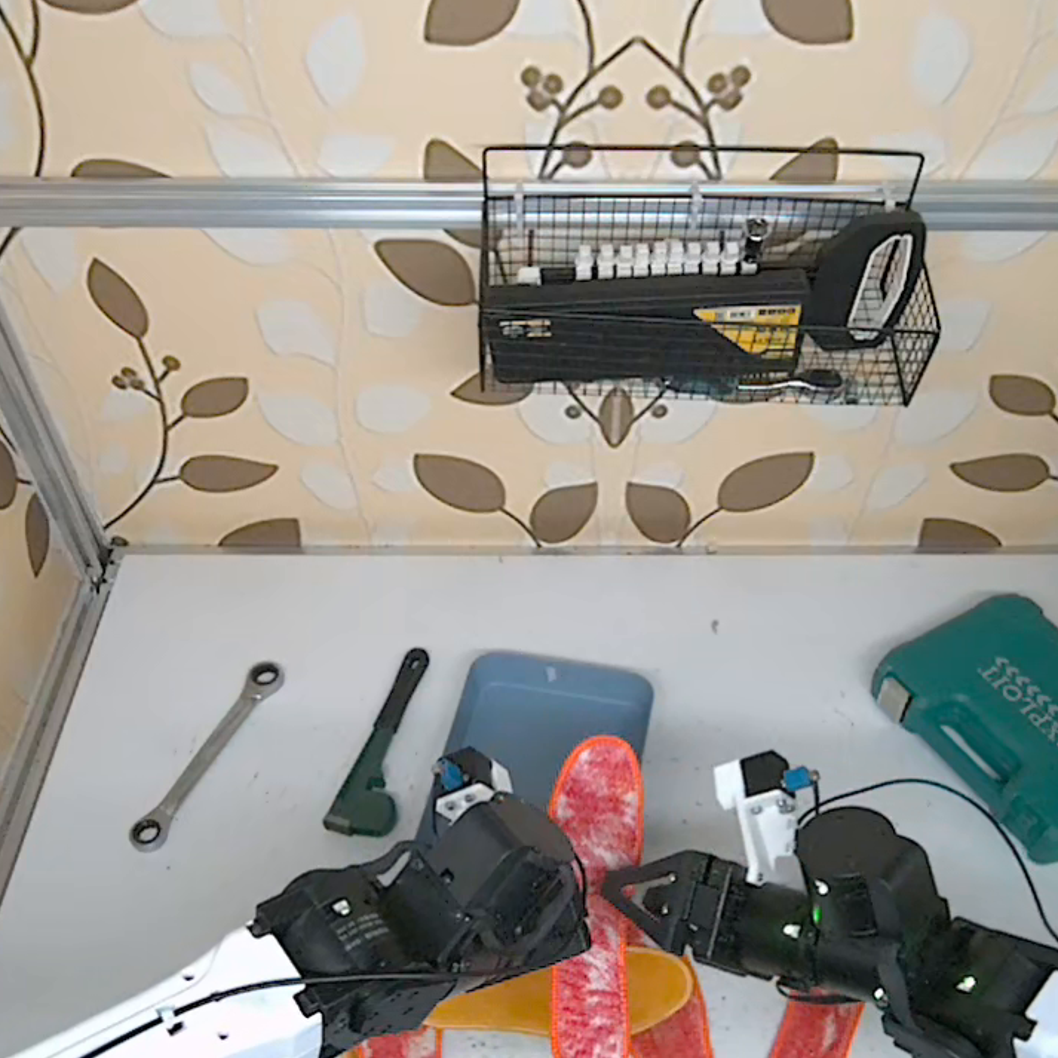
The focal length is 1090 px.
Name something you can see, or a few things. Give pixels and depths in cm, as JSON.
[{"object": "aluminium frame", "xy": [71, 526], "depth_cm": 120.6}, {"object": "green pipe wrench", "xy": [365, 806], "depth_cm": 101.1}, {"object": "silver combination wrench", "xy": [150, 834], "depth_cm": 100.0}]
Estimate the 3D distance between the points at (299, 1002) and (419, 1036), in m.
0.398
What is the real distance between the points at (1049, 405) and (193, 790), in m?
0.935
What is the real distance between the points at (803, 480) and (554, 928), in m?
0.741
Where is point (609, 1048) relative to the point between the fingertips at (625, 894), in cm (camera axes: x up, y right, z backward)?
-9.8, -1.4, 3.4
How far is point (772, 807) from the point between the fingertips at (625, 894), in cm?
12.5
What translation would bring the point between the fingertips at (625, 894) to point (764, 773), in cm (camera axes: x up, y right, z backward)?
9.0, 9.1, 4.0
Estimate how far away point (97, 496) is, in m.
1.217
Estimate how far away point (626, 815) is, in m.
0.787
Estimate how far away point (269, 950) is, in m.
0.518
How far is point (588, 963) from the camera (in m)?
0.766
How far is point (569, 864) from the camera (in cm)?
58.4
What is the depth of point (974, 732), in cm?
103.6
